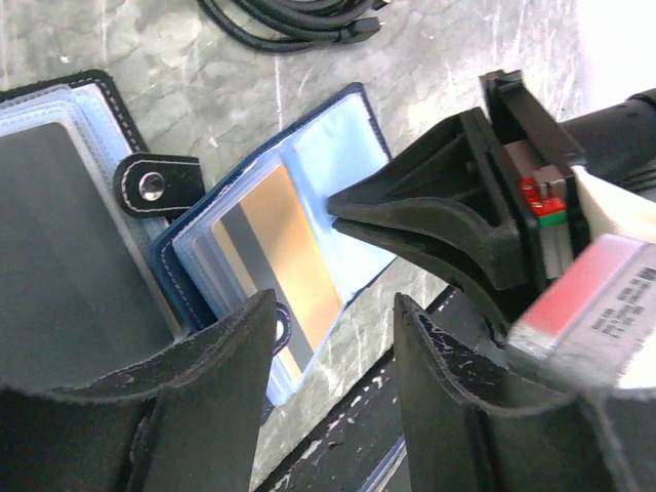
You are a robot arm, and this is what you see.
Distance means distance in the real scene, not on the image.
- distance from the point at (339, 330) to the point at (366, 304): 0.026 meters.
- distance from the point at (432, 265) to the point at (592, 271): 0.102 meters.
- distance from the point at (254, 119) to the point at (159, 218): 0.069 meters.
- camera range to the point at (589, 199): 0.112 meters.
- the point at (339, 330) depth estimate: 0.257 meters.
- distance camera to the point at (159, 218): 0.163 meters.
- nearest to cam (the point at (432, 265)|the point at (592, 271)): The point at (592, 271).
- camera distance the point at (366, 304) minus the point at (254, 119): 0.067 meters.
